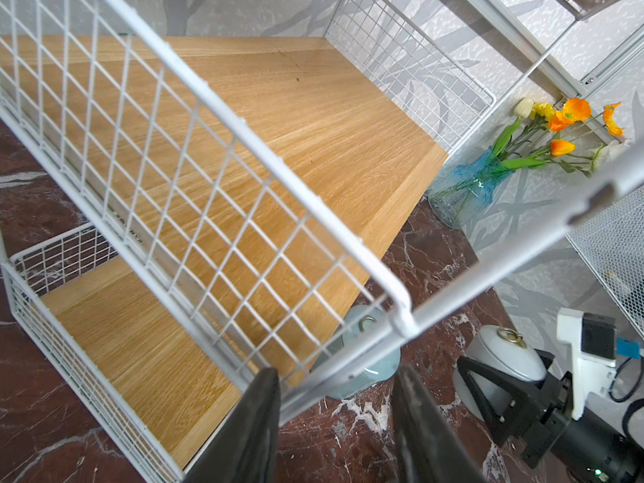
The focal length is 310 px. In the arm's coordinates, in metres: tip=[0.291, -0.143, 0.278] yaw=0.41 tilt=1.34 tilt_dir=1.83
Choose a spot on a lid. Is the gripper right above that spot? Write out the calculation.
Lid: at (503, 341)
Going straight down, the gripper lands at: (336, 382)
Error right in the image ≈ 0.291 m
Error up in the image ≈ 0.124 m
Image right, in the arm's axes = (cos(yaw), sin(yaw)) = (cos(0.41), sin(0.41)) = (0.917, 0.399)
Image up, in the arm's axes = (-sin(yaw), cos(yaw)) = (-0.399, 0.917)
Move = error right × image right + error up × image up = 0.291 × (0.917, 0.399) + 0.124 × (-0.399, 0.917) = (0.217, 0.230) m
Goal = tip + move = (0.291, -0.143) + (0.217, 0.230) = (0.508, 0.087) m
Distance to move = √(0.217² + 0.230²) = 0.316 m
Lined up (within 0.02 m)? 0.316 ≥ 0.02, so no
